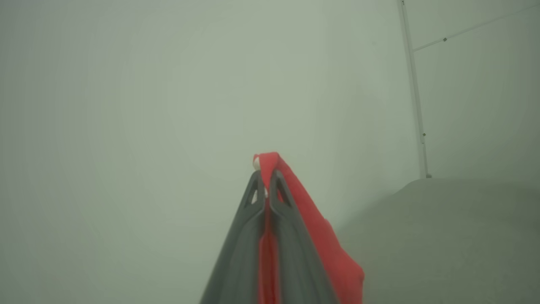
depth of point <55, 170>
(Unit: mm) I'd estimate 396 mm.
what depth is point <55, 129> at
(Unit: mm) About 397 mm from the camera.
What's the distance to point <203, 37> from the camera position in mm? Roughly 587 mm.
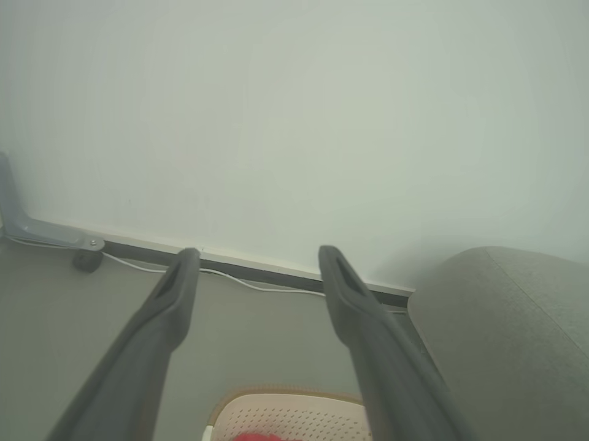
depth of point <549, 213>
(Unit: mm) I'd estimate 801 mm.
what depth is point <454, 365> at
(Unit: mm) About 585 mm from the camera.
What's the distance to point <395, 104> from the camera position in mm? Roughly 600 mm.
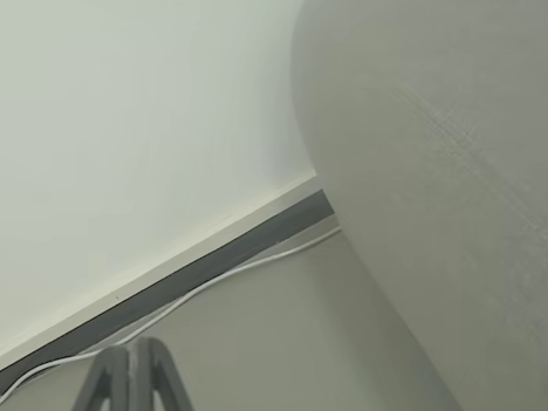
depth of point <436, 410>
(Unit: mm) I'd estimate 566 mm.
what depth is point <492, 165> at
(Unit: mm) About 276 mm from the camera.
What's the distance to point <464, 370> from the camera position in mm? Roughly 348 mm.
